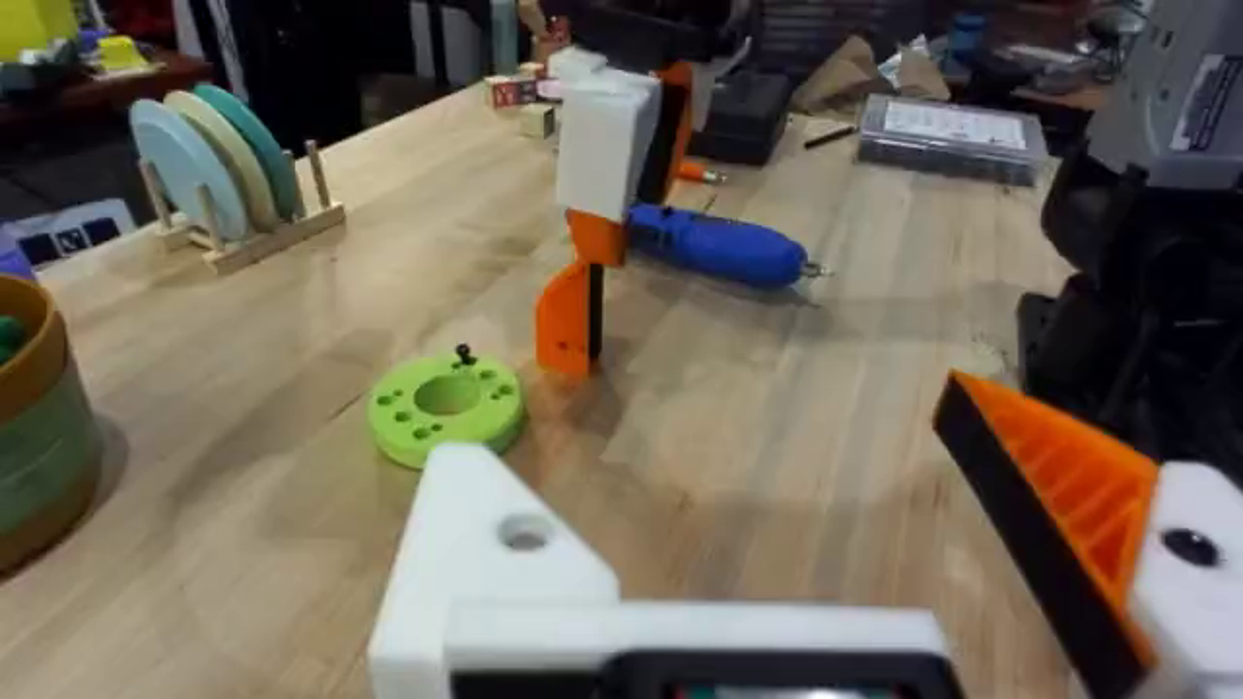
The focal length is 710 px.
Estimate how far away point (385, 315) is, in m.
0.511
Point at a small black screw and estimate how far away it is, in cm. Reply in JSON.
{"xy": [1189, 544], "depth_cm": 11.0}
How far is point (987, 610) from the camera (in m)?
0.330
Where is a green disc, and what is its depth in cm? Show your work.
Position in the image: (441, 400)
Edges: (369, 424), (521, 394)
Apparent size = √((521 − 369)² + (424 − 394)²) = 155 px
True size ≈ 8.5 cm
Distance = focal length × true size ÷ apparent size = 710 × 8.5 ÷ 155 = 38.9 cm
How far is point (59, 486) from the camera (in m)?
0.331
